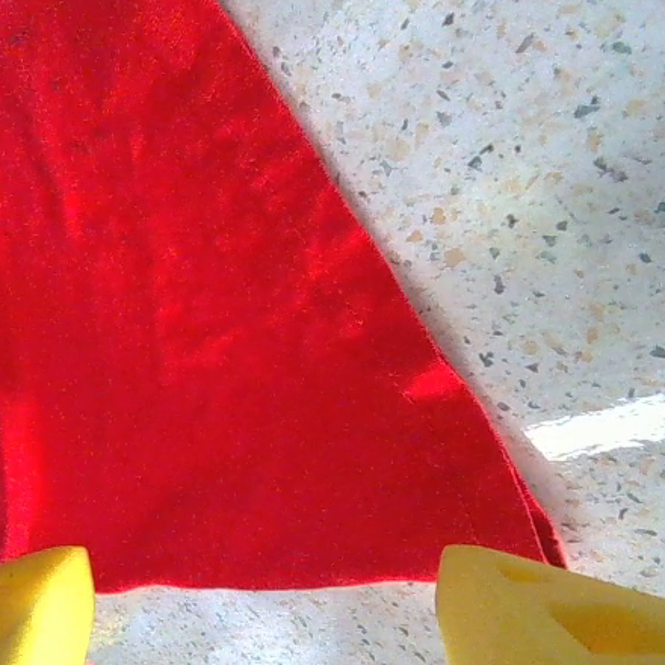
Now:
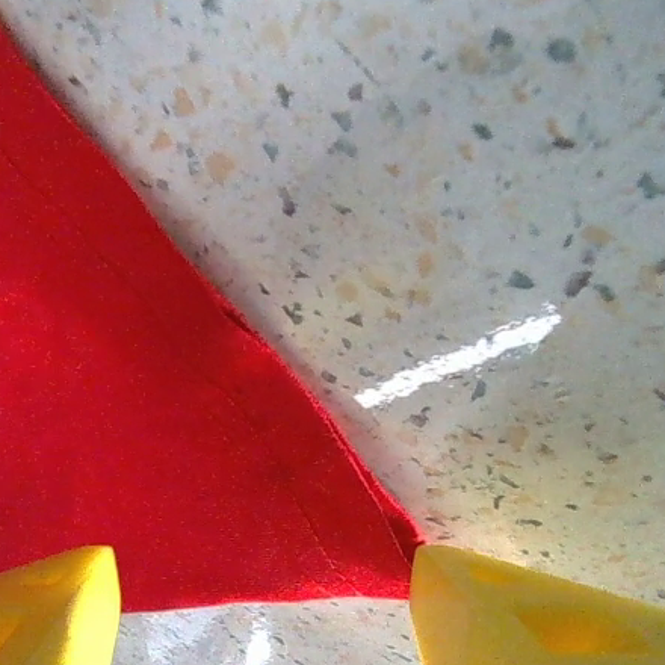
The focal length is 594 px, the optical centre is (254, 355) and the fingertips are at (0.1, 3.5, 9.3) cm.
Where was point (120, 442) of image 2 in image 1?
[317, 442]
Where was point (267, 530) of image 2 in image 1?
[432, 521]
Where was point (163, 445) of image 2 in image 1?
[355, 447]
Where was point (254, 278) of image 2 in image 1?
[461, 332]
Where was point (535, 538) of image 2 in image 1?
[650, 546]
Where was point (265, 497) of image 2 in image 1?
[434, 494]
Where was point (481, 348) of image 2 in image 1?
[624, 396]
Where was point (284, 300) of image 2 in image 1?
[481, 349]
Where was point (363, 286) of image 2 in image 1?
[543, 345]
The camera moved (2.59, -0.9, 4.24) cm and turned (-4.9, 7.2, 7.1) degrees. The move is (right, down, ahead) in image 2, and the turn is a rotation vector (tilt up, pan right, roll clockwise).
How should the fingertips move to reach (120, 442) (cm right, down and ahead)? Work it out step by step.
Match in image 1: (317, 442)
Lens distortion: small
Without the rotation = (317, 442) rotated by (4.9, -7.2, -7.1) degrees = (249, 387)
Shift in x = 249 - 120 = 129 px
Pixels from centre = 249 - 254 = -5 px
Depth = (focal length * move right - pixels from centre * move ahead) / shift = (594 * 2.59 - (-5) * 4.24) / 129 = (1538.46 - (-21.2)) / 129 = 1559.66 / 129 = 12.1 cm
Right of the camera = (x - centre x) * depth / focal length = (120 - 254) * 12.1 / 594 = -2.7 cm
Down from the camera = (y - centre y) * depth / focal length = (442 - 355) * 12.1 / 594 = 1.8 cm
Offset = (right, down, depth) - fingertips = (-2.7, 1.8, 12.1) - (0.1, 3.5, 9.3) = (-2.8, -1.7, 2.8) cm
Between the fingers? no
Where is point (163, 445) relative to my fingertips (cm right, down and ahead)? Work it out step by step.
Match in image 1: (355, 447)
Lens distortion: small
Without the rotation = (355, 447) rotated by (4.9, -7.2, -7.1) degrees = (286, 386)
Shift in x = 286 - 163 = 123 px
Pixels from centre = 286 - 254 = 32 px
Depth = (focal length * move right - pixels from centre * move ahead) / shift = (594 * 2.59 - 32 * 4.24) / 123 = (1538.46 - 135.68) / 123 = 1402.78 / 123 = 11.4 cm
Right of the camera = (x - centre x) * depth / focal length = (163 - 254) * 11.4 / 594 = -1.7 cm
Down from the camera = (y - centre y) * depth / focal length = (445 - 355) * 11.4 / 594 = 1.7 cm
Offset = (right, down, depth) - fingertips = (-1.7, 1.7, 11.4) - (0.1, 3.5, 9.3) = (-1.8, -1.8, 2.1) cm
Between the fingers? no
